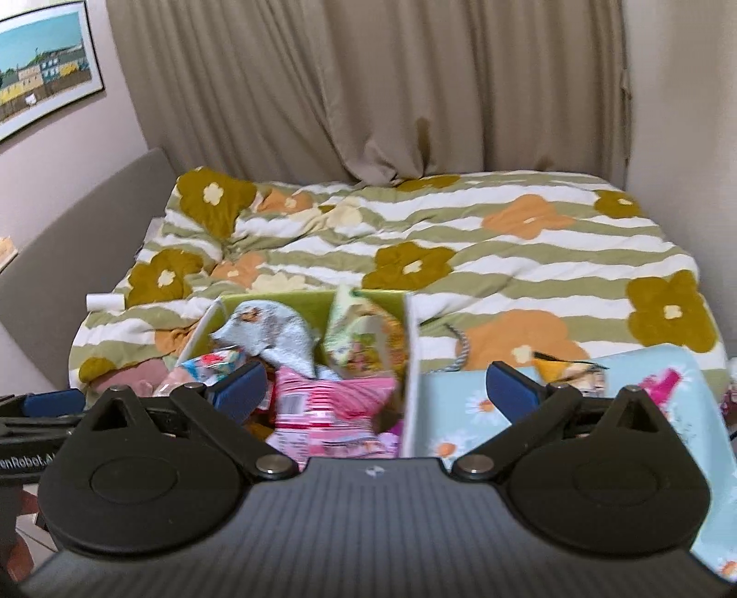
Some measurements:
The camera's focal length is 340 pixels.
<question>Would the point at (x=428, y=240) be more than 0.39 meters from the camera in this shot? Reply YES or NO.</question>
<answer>YES.</answer>
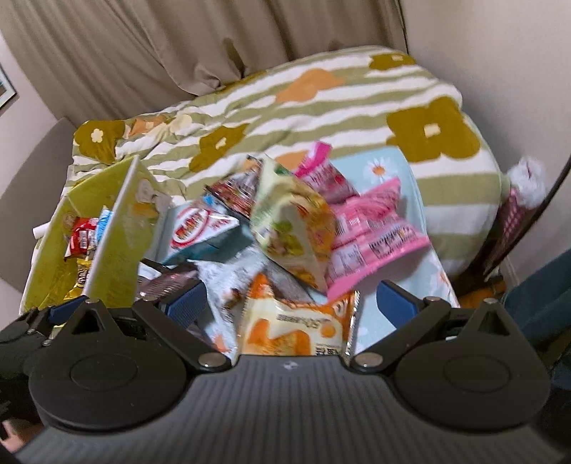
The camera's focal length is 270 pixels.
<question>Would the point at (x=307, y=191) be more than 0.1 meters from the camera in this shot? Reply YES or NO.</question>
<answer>YES.</answer>
